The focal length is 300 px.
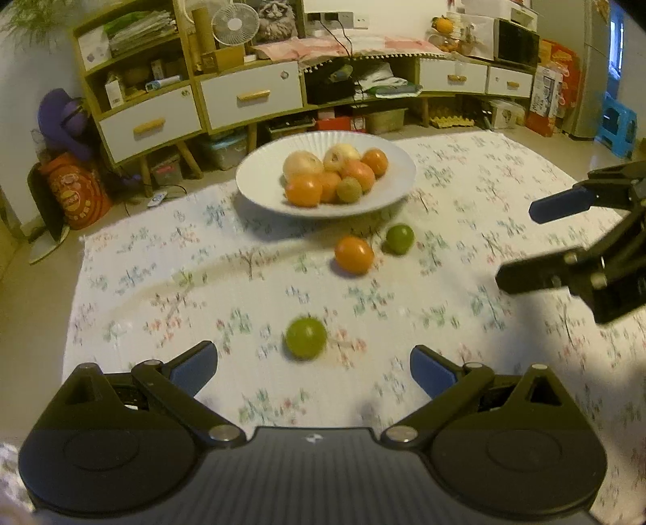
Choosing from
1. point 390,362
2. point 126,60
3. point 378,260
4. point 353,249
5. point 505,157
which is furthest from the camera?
point 126,60

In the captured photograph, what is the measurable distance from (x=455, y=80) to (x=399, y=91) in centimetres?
36.1

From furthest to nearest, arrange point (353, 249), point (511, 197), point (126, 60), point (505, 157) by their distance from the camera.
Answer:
1. point (126, 60)
2. point (505, 157)
3. point (511, 197)
4. point (353, 249)

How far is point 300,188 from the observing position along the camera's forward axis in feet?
0.957

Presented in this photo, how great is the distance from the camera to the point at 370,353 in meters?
0.213

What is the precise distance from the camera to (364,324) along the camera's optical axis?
231mm

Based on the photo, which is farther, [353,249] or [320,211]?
[320,211]

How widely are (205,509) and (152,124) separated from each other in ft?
3.732

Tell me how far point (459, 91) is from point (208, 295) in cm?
151.6

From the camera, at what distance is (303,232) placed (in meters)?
0.306

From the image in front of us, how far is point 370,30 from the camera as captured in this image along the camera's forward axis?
1075mm

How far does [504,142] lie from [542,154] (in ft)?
3.742

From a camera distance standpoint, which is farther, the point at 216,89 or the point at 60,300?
the point at 216,89

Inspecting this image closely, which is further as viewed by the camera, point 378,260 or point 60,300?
point 60,300

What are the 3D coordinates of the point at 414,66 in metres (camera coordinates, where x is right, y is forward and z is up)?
(0.440, 1.015, 0.910)

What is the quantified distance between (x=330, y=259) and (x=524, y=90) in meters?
1.913

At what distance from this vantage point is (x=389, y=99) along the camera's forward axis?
1140 mm

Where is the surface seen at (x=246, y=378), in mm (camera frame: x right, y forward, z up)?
(-48, 205, -74)

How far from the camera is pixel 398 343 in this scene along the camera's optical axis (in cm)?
21.5

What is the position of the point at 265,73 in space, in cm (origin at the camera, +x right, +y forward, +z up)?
(-16.9, 88.6, 72.3)

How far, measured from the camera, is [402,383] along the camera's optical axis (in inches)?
7.61

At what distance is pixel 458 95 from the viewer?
1.284 metres

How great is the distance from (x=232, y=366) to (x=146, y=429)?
0.163m
